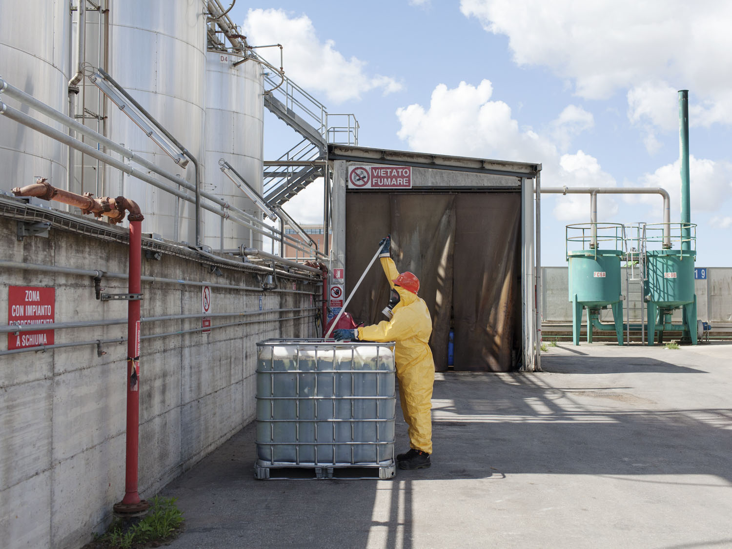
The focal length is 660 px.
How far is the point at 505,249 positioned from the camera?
1444cm

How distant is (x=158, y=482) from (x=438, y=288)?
9.57 metres

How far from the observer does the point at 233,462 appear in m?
6.54

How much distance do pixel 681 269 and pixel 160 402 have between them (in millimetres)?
20031

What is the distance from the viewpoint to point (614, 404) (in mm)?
10281

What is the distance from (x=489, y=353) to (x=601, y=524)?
9450 mm

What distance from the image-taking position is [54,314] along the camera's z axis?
3.80 m

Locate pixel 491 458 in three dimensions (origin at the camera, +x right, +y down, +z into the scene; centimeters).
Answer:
(131, 193, 687)

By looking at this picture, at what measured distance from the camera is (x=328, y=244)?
46.3ft

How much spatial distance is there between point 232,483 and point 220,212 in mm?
2597

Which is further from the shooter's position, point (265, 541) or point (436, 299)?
point (436, 299)

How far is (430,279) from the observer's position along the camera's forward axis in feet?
46.9

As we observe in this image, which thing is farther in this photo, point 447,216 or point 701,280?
point 701,280

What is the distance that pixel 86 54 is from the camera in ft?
27.4

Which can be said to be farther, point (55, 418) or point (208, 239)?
point (208, 239)

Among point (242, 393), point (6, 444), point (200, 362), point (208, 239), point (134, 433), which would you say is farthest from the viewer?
point (208, 239)

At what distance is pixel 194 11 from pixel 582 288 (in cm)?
1559

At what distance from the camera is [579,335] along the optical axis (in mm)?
22516

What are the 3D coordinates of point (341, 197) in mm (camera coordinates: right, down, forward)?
(-531, -1660, 14109)

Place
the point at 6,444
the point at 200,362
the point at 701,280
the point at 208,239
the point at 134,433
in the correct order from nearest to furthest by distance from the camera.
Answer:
1. the point at 6,444
2. the point at 134,433
3. the point at 200,362
4. the point at 208,239
5. the point at 701,280

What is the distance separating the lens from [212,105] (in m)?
14.0

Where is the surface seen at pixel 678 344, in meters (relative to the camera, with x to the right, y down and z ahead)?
(10.42, 2.34, 21.86)

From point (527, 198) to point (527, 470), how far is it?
897 centimetres
